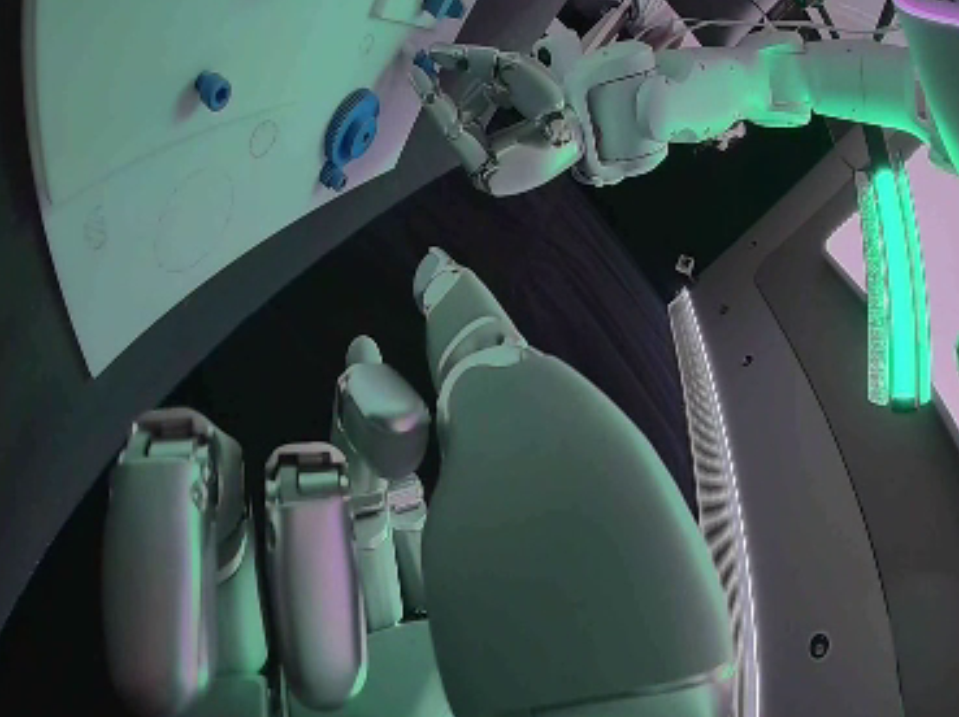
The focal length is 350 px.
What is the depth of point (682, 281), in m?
2.978
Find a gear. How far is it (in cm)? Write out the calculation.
Position in the image: (352, 131)
Edges: (324, 186), (370, 93)
Size in the image = sqrt((370 - 324)**2 + (186 - 93)**2) = 104 px
Real size ~ 7.7 cm
Distance = focal length * real size / size in the image = 350 * 7.7 / 104 = 25.9 cm
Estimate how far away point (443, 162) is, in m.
0.646
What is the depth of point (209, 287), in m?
0.241
